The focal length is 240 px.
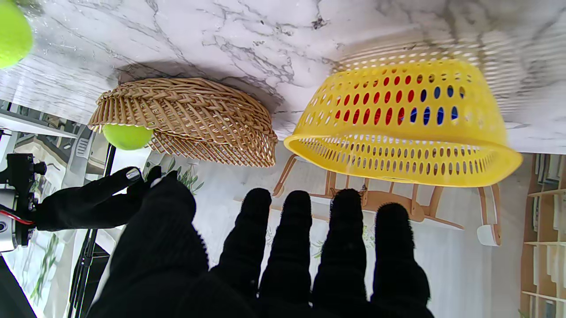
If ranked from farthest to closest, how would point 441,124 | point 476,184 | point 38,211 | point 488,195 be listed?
point 488,195
point 38,211
point 476,184
point 441,124

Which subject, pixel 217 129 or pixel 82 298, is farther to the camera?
pixel 82 298

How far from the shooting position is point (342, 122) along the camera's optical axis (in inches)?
6.52

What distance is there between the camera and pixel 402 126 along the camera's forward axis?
0.144m

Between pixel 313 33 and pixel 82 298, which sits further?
pixel 82 298

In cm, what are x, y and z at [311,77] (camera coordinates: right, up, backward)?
(3.2, 8.7, -23.0)

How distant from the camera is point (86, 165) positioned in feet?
4.536

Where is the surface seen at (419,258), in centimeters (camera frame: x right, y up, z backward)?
(33.8, -21.4, -57.4)

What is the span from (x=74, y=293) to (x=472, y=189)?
1.713 metres

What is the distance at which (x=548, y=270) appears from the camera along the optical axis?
0.529m

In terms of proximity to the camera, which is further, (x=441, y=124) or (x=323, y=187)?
(x=323, y=187)

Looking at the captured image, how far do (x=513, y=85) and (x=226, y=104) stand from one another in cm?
25.3

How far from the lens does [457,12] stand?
130mm

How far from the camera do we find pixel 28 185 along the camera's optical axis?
0.289 meters

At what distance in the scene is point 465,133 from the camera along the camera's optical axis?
0.132 m

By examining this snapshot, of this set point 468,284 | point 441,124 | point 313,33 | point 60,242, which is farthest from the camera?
point 60,242

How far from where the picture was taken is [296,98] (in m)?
0.282

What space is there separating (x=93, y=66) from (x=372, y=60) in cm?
33.8

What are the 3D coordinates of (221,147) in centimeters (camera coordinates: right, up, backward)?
(-10.9, 4.2, -46.8)

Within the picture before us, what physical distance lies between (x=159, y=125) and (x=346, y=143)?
8.45 inches

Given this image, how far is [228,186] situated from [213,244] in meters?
0.201

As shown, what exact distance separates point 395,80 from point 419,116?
3.6cm

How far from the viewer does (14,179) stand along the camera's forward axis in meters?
0.282
